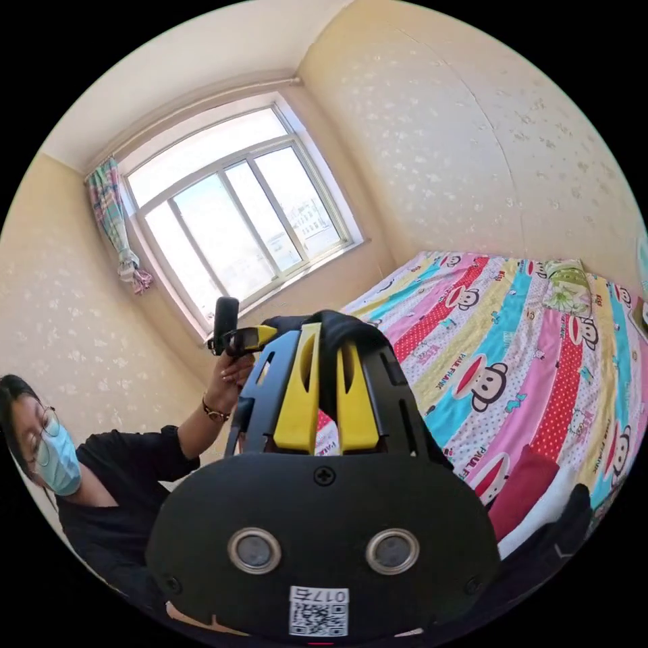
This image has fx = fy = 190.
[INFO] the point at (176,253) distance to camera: 160.0cm.
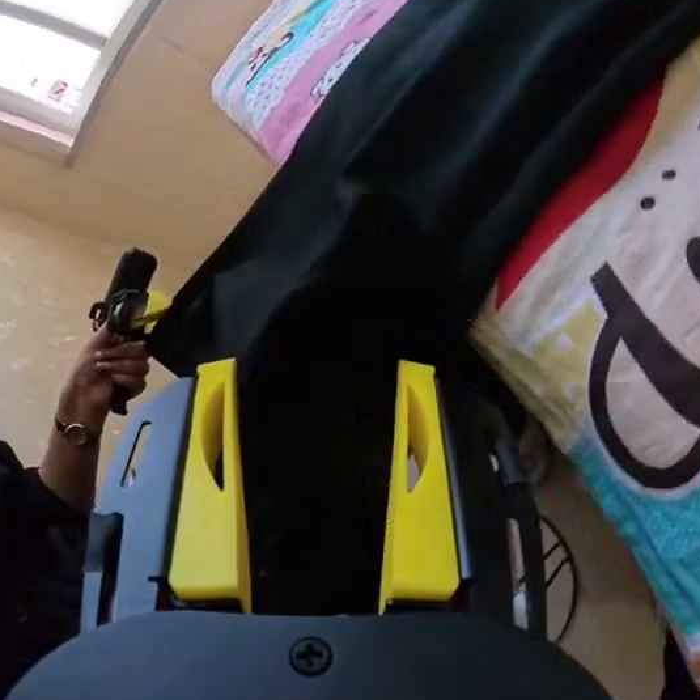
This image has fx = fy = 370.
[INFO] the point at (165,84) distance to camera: 111.9cm.
